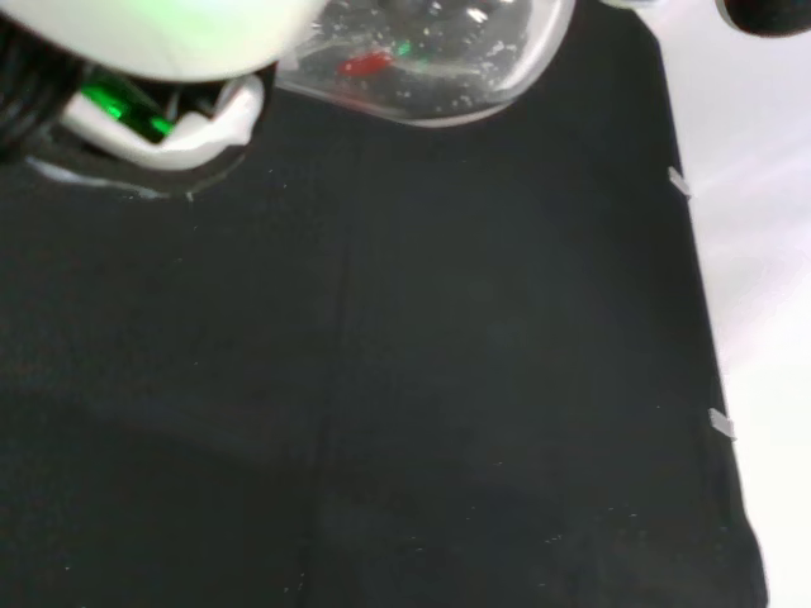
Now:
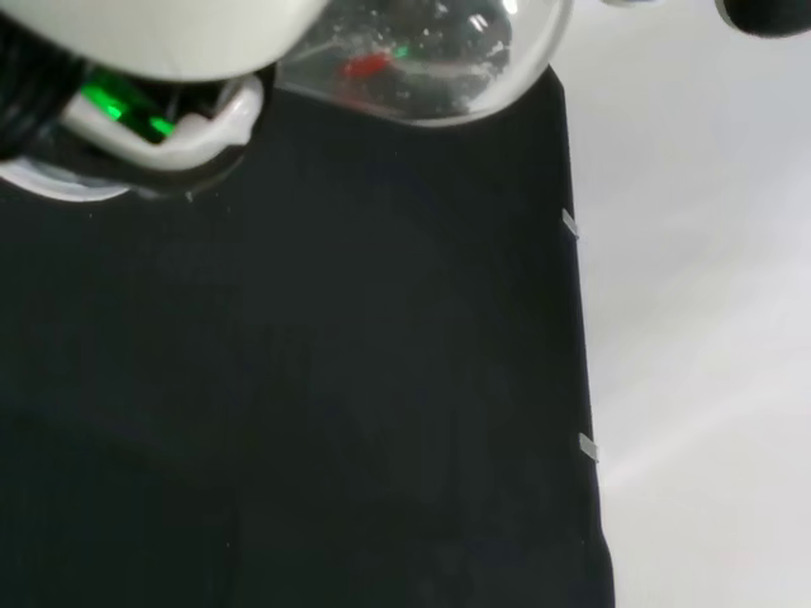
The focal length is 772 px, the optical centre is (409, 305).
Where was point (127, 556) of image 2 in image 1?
[189, 553]
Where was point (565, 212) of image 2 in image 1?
[673, 170]
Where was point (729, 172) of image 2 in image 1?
out of view
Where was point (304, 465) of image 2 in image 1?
[386, 450]
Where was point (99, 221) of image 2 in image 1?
[140, 201]
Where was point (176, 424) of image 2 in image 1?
[238, 411]
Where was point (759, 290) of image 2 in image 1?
out of view
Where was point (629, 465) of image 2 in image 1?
[770, 440]
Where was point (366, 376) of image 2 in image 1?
[452, 354]
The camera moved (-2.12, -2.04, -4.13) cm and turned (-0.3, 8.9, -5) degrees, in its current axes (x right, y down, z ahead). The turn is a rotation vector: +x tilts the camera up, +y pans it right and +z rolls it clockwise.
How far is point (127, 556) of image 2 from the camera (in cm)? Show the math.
Same point in image 1: (189, 553)
Lens distortion: small
Corrected for the turn = (189, 553) rotated by (0.3, -8.9, 5) degrees = (30, 537)
Shift in x = 30 - 127 = -97 px
Pixels from centre = 30 - 409 = -379 px
Depth = (focal length * move right - pixels from centre * move ahead) / shift = (772 * (-2.12) - (-379) * (-4.13)) / (-97) = (-1636.64 - 1565.27) / (-97) = -3201.91 / (-97) = 33.0 cm
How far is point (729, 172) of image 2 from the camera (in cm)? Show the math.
Same point in image 1: out of view, so can't triangulate
Depth: about 87.1 cm
